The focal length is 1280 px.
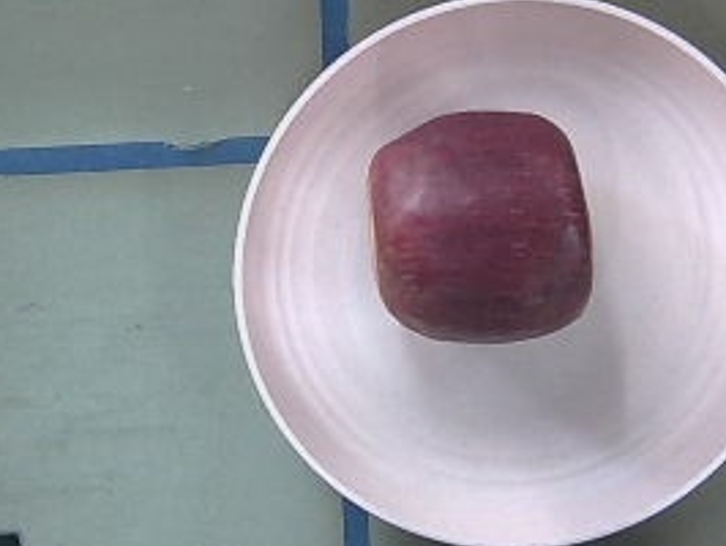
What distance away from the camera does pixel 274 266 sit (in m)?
0.453

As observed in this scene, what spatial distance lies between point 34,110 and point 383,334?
0.495 feet

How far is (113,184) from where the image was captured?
1.524ft

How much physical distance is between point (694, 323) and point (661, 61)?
0.319 ft

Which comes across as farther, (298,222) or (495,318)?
(298,222)

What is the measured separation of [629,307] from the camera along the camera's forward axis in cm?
46.9

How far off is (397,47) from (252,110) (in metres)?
0.060

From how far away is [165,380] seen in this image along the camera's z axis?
48.0 centimetres

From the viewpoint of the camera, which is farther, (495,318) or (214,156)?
(214,156)

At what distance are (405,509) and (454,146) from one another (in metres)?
0.142

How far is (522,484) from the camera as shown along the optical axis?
47.4cm

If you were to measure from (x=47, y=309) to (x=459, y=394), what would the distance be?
0.513 feet

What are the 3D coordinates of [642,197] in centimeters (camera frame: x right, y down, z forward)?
(10.0, -2.7, 46.0)

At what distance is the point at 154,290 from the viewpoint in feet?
1.551

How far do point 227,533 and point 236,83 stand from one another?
0.566 ft

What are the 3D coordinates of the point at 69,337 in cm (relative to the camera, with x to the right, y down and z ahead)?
(-11.0, 2.4, 47.6)

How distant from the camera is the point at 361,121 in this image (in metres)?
0.447

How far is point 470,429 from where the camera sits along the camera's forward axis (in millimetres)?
475

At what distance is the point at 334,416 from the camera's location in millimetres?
466

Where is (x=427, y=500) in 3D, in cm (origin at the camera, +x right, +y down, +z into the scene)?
(2.3, 8.3, 46.8)

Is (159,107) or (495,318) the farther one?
(159,107)
